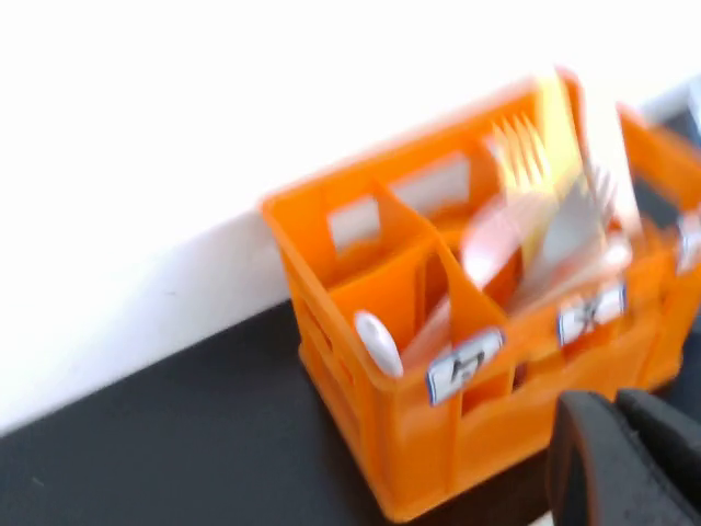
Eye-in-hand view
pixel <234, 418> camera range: 16.2 inches
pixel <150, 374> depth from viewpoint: 17.4 inches
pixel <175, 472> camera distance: 15.4 inches
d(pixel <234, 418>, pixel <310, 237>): 4.9 inches
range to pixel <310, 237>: 15.0 inches
